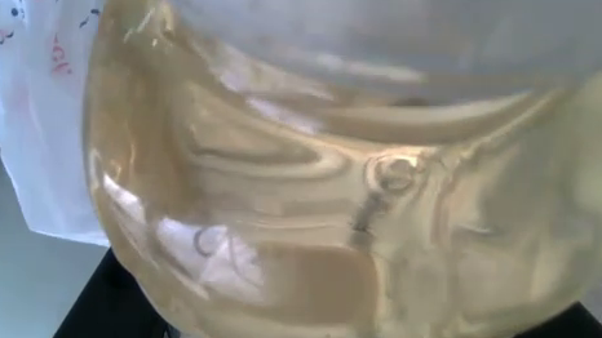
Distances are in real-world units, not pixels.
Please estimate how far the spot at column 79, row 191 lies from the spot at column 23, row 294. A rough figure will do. 142 cm
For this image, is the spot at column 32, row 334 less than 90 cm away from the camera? No
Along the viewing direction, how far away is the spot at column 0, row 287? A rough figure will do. 142 cm
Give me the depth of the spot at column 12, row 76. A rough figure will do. 26 cm
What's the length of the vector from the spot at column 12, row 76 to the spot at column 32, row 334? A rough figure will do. 142 cm
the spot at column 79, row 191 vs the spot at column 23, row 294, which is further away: The spot at column 23, row 294
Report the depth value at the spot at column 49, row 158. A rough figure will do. 28 cm
